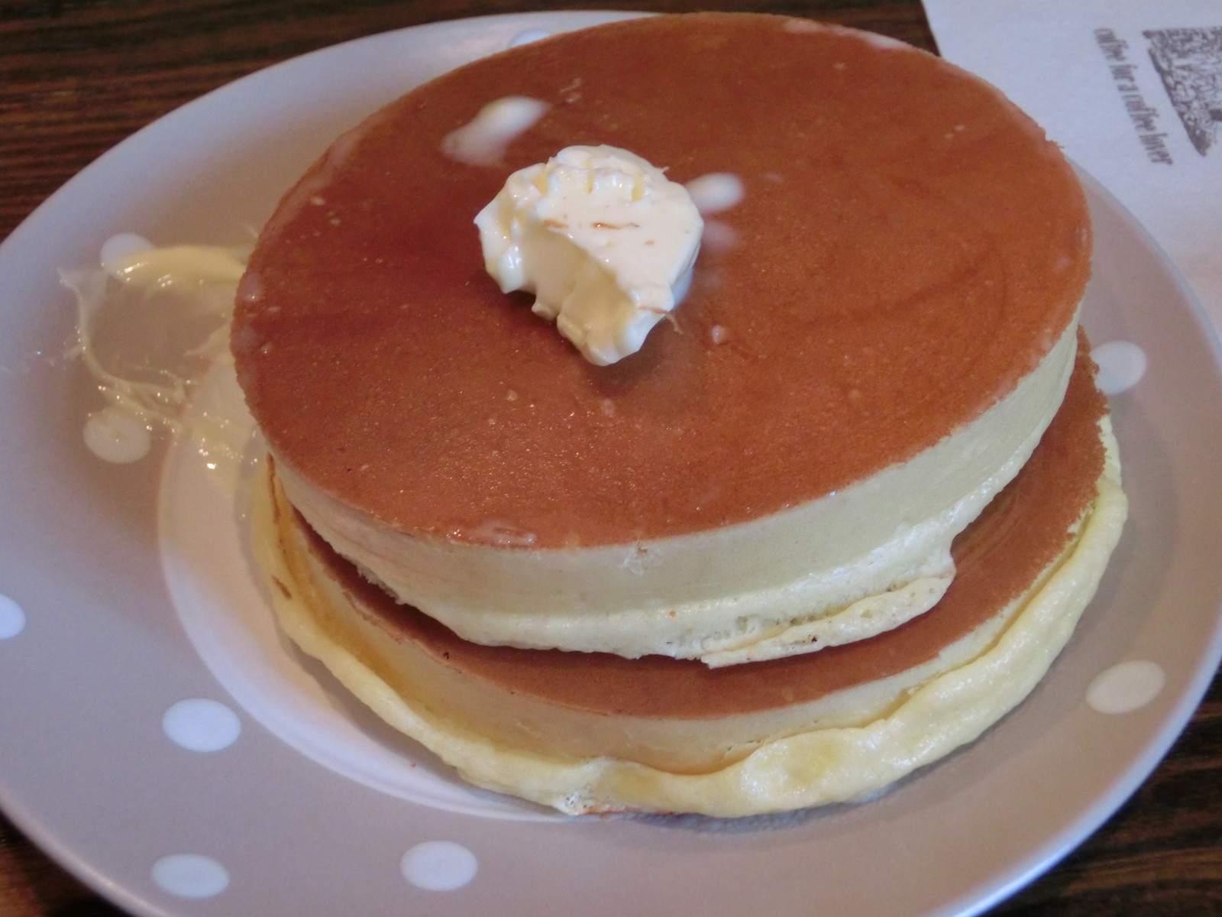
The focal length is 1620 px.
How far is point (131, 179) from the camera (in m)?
0.32
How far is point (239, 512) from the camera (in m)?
0.29
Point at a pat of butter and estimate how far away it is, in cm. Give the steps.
Pixel: (593, 244)
Edges: (502, 191), (681, 296)
Size in pixels = √((681 - 502)² + (296 - 191)²) = 208 px
True size ≈ 2.9 cm
Depth = focal length × true size / size in pixels = 1620 × 2.9 / 208 = 22.6 cm
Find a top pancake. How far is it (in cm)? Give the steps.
Pixel: (800, 295)
Edges: (238, 374), (1081, 203)
Size in pixels = √((1081 - 238)² + (374 - 203)²) = 860 px
True size ≈ 12.6 cm
Depth = focal length × true size / size in pixels = 1620 × 12.6 / 860 = 23.7 cm
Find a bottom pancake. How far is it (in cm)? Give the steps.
Pixel: (731, 708)
Edges: (364, 702), (1085, 604)
Size in pixels = √((1085 - 364)² + (702 - 604)²) = 728 px
True size ≈ 10.7 cm
Depth = focal length × true size / size in pixels = 1620 × 10.7 / 728 = 23.8 cm
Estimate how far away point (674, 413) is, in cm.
22.3
